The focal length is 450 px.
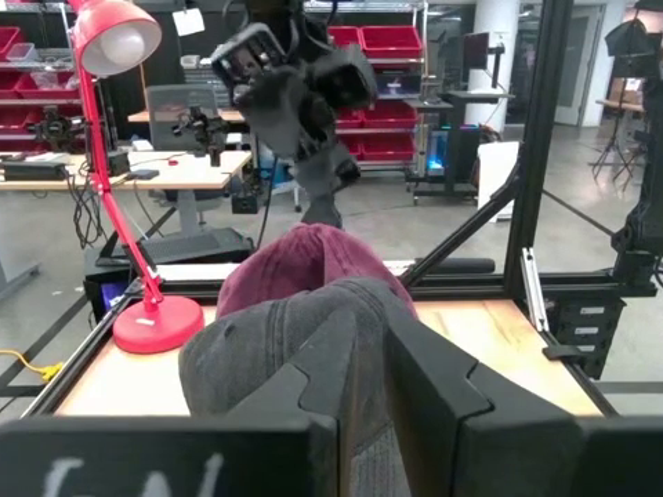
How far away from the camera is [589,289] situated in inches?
33.62

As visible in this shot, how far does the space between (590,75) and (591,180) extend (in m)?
1.298

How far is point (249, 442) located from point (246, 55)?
0.379 meters

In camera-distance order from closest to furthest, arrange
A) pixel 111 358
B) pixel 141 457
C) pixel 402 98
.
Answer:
1. pixel 141 457
2. pixel 111 358
3. pixel 402 98

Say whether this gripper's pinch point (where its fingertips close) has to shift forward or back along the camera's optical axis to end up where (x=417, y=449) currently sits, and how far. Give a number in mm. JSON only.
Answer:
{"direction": "back", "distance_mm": 30}

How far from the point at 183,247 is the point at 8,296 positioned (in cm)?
178.3

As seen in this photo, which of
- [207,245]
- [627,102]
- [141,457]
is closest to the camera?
[141,457]

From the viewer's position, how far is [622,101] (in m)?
4.615

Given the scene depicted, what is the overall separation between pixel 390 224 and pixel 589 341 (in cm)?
267.4

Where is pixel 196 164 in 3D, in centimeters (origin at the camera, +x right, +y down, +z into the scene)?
(-66.0, -40.8, 218.8)

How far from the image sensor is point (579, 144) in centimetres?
515.8

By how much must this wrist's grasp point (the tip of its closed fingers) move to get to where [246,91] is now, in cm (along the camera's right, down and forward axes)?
(-8.0, -14.9, 26.0)

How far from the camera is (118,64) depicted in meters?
0.637

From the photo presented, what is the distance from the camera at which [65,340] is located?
2.219 meters

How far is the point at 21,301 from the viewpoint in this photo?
2564mm

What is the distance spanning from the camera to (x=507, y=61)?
383.9 centimetres

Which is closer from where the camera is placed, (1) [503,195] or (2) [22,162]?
(1) [503,195]

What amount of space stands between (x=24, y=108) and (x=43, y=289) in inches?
72.51

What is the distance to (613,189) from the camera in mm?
4226

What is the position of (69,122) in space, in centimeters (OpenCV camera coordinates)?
(-146.1, -70.4, 247.8)

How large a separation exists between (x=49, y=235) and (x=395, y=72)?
10.223 ft

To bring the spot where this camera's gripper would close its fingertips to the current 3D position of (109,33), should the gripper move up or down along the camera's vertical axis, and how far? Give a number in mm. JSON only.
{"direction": "up", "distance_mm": 306}

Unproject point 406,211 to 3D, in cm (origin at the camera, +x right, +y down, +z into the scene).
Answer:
(63.6, -31.0, 380.3)

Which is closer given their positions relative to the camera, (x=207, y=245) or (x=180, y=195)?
(x=207, y=245)

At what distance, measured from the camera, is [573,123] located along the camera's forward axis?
16.722 ft

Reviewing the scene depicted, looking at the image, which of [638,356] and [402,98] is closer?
[638,356]

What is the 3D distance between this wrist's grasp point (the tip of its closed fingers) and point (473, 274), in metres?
0.854
